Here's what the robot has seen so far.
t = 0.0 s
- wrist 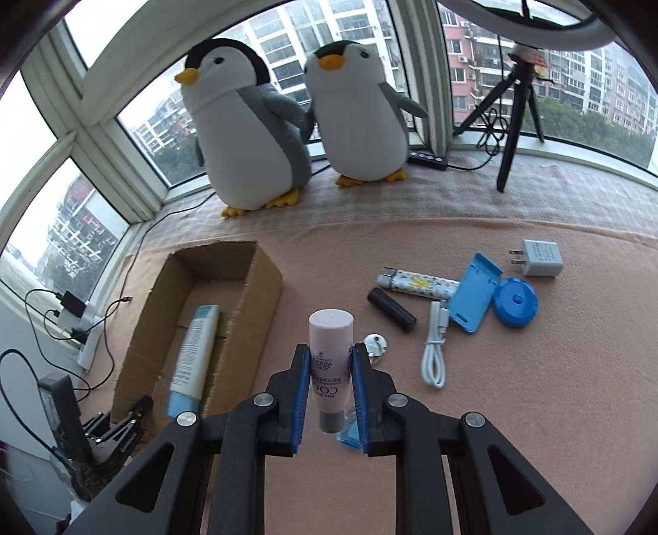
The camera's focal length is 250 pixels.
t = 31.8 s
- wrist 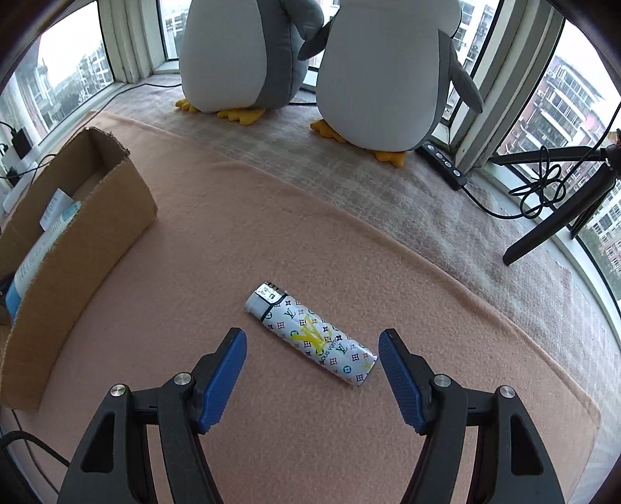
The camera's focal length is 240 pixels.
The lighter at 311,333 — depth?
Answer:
0.130 meters.
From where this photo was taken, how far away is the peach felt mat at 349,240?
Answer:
0.169 meters.
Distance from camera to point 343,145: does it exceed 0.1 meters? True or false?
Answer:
True.
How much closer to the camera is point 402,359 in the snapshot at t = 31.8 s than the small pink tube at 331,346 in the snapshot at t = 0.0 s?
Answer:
0.024 meters.
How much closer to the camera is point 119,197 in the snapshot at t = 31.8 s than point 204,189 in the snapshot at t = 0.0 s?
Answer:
0.407 meters.
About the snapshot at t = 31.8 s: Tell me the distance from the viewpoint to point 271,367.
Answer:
0.130 meters.
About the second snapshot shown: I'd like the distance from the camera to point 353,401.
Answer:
0.125 meters.
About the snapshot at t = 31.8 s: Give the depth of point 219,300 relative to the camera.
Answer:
0.144 meters.
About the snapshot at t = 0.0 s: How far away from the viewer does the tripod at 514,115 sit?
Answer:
0.204 meters.
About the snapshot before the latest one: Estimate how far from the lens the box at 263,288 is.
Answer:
0.251 meters.
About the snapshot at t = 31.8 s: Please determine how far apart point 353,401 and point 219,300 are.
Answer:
0.103 meters.
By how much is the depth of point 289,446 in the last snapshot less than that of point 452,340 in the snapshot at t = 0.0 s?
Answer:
0.097 meters.
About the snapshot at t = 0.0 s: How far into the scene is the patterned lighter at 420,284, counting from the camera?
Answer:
0.235 meters.
